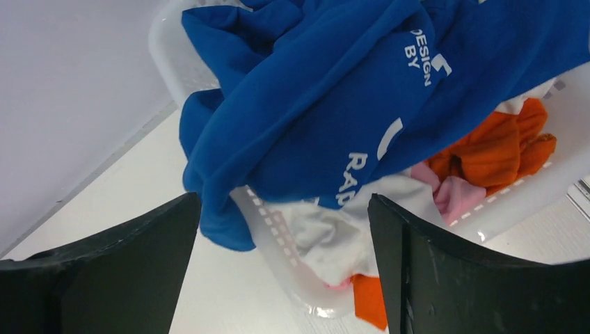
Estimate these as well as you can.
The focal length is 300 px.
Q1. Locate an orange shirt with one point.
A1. column 501, row 147

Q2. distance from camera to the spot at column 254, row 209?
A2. Approx. 25.8 centimeters.

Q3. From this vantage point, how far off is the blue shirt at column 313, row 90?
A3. Approx. 16.3 centimeters.

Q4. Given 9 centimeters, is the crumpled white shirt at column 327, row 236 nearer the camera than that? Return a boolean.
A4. False

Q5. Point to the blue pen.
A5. I can't spot any blue pen.

